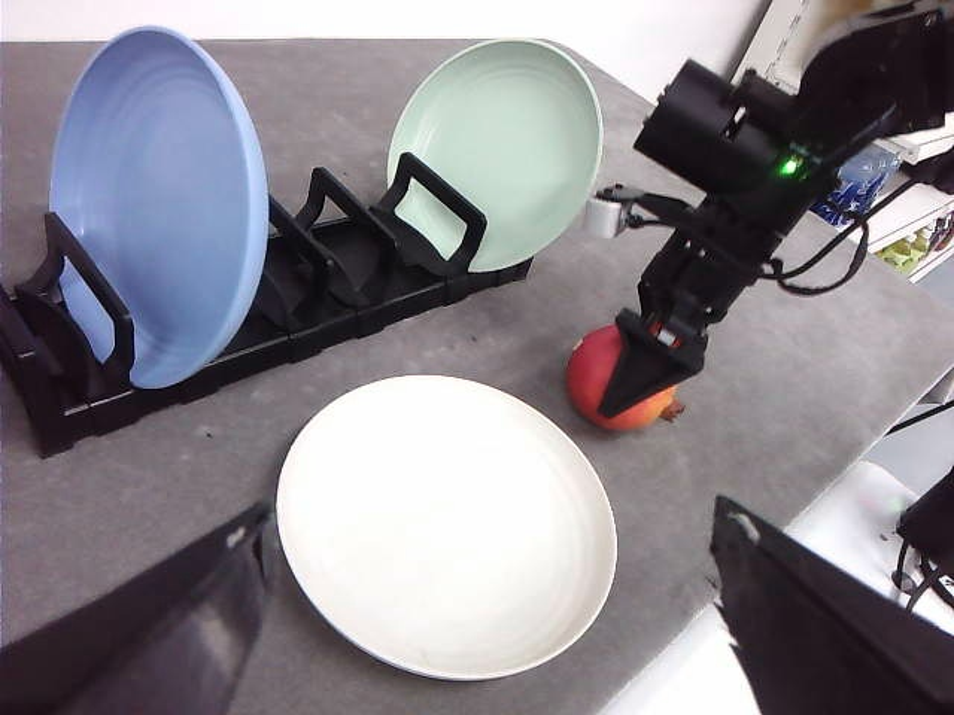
width of the white plate at (449,529) in scene: 0.202 meters.
